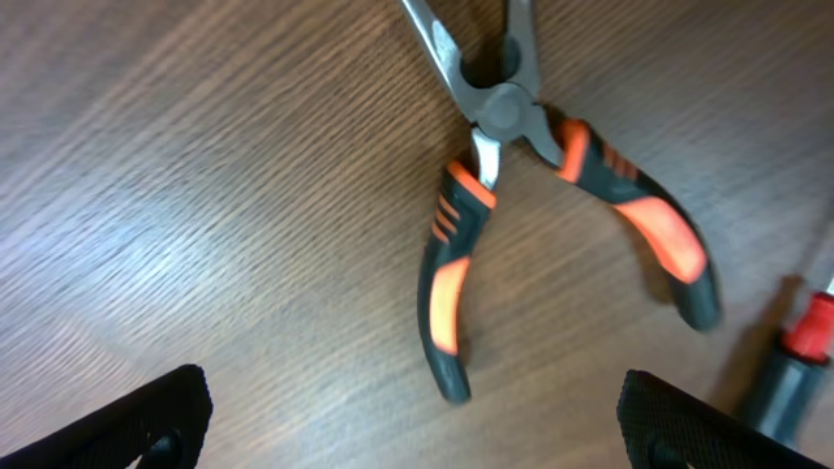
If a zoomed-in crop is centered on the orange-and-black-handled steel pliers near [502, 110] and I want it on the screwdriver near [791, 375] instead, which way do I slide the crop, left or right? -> right
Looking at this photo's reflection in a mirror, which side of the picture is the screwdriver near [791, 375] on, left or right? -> left
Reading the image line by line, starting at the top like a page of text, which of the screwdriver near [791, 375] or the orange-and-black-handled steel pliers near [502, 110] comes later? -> the screwdriver
